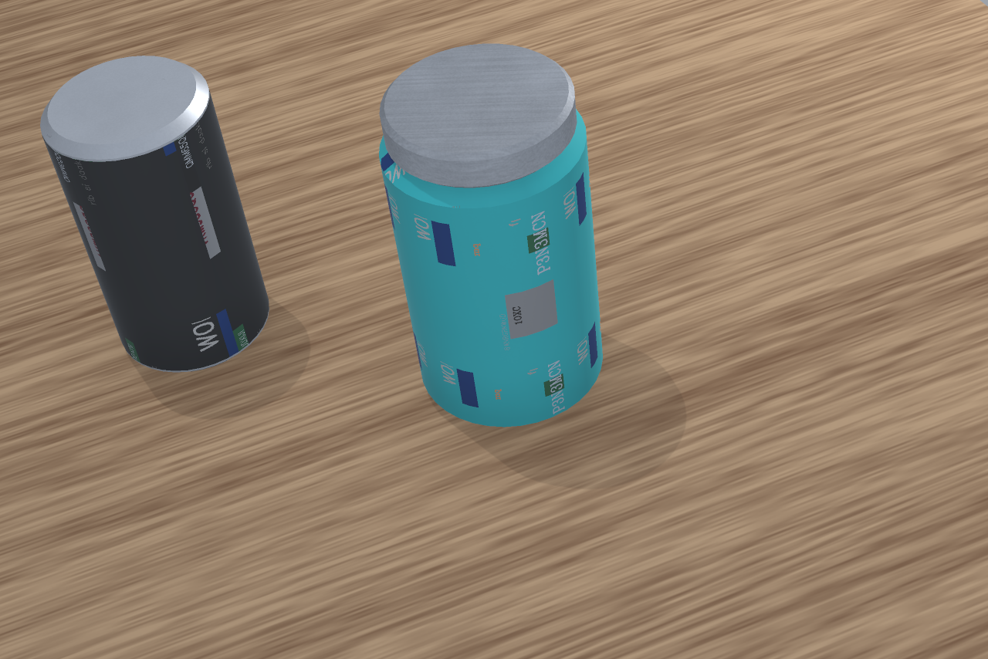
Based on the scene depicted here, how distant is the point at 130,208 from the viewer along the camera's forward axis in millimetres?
577

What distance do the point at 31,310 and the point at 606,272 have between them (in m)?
0.261

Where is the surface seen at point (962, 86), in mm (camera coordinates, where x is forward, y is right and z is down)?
(733, 228, -118)

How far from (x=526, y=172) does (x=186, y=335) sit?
0.608ft

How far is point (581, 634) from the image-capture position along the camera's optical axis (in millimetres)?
529

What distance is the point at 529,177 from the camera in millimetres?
520

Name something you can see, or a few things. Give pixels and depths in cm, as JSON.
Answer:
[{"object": "jar", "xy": [494, 231], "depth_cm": 52.5}]

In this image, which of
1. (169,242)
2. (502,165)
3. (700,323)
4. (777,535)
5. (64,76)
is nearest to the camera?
(502,165)

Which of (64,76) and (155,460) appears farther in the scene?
(64,76)

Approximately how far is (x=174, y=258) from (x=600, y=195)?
20.8 cm

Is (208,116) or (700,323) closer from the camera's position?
(208,116)

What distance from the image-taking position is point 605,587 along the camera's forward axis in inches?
21.37

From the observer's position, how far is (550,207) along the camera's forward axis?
528mm

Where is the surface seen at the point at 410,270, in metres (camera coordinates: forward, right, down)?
(0.560, -0.031, -0.022)

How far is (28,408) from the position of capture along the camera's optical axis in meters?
0.639

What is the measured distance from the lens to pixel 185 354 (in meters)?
0.632

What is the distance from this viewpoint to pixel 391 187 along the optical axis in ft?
1.757

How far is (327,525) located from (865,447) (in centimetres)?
20.8
